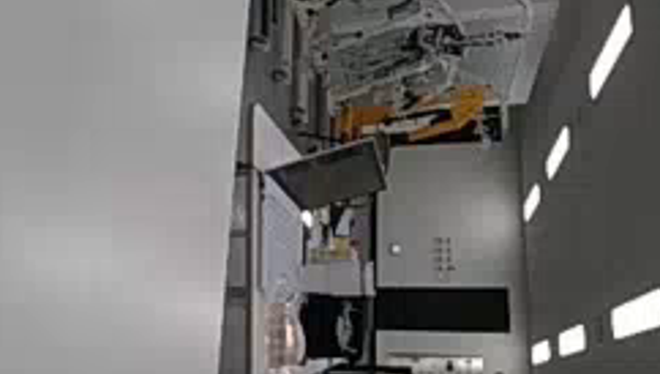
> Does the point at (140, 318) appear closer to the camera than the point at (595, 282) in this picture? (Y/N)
Y
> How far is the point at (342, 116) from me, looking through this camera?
6.49 m
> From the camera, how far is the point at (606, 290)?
5.42 m
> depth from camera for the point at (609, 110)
5.57 m
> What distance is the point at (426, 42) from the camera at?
4.60 m
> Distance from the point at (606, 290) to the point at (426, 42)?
2.74 m
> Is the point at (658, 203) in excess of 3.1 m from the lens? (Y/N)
Y
